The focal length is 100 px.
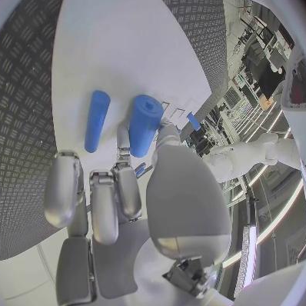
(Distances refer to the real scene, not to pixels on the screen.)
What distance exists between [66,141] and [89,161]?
5.5 cm

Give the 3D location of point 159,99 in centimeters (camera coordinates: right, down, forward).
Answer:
(1.0, -6.0, 13.6)

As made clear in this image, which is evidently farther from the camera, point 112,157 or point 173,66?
point 112,157

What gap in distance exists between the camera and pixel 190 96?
0.659ft

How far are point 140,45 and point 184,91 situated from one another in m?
0.123

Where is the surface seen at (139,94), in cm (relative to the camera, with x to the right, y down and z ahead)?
(-1.4, -5.1, 10.7)

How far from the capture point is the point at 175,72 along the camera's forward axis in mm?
116

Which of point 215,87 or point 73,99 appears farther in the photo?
point 215,87

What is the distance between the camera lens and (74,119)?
70mm

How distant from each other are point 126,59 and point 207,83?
23.1 centimetres

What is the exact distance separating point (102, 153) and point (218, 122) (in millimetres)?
837

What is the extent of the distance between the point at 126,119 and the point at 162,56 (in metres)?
0.071

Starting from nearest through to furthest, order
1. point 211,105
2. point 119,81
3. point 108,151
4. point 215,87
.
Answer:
point 119,81 < point 108,151 < point 215,87 < point 211,105

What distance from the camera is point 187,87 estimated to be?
0.532ft

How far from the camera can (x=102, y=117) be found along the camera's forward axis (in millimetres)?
71

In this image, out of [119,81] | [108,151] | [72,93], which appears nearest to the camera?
[72,93]

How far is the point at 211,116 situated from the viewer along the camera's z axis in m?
0.753

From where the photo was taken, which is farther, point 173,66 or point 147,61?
point 173,66

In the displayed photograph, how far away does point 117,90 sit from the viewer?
0.272 feet

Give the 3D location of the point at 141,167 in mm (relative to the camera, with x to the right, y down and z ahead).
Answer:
(-42, 40, 357)

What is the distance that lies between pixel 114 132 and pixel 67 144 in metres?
0.058

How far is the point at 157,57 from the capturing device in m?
0.083

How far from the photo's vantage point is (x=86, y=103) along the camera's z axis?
0.070 meters
